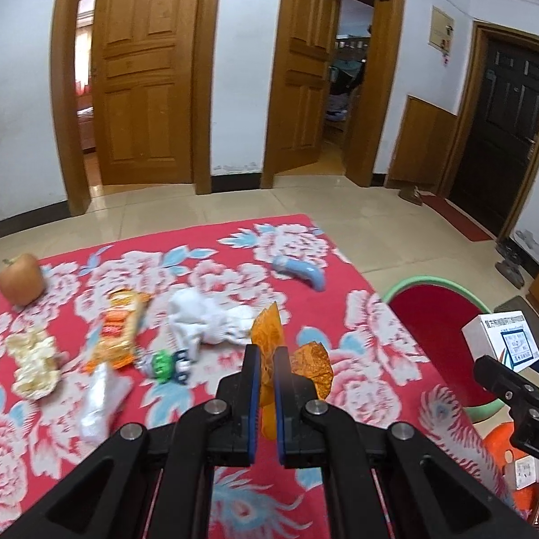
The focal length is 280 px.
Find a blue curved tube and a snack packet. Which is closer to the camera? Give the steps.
Blue curved tube: pixel (304, 270), depth ≈ 32.8 cm
Snack packet: pixel (115, 347), depth ≈ 22.1 cm
Comparison: 22.1 < 32.8
Closer to the camera: snack packet
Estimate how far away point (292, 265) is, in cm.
33.4
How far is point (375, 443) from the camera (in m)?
0.06
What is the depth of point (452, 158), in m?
2.08
